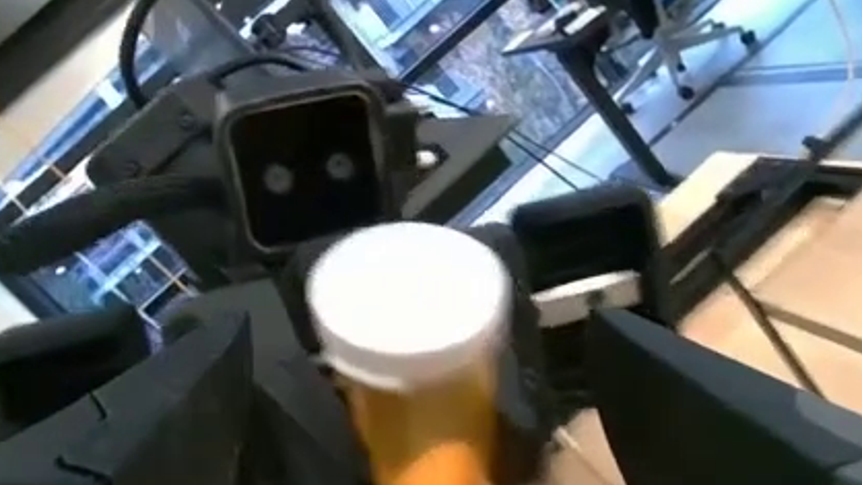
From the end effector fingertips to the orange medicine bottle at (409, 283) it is 16 mm.
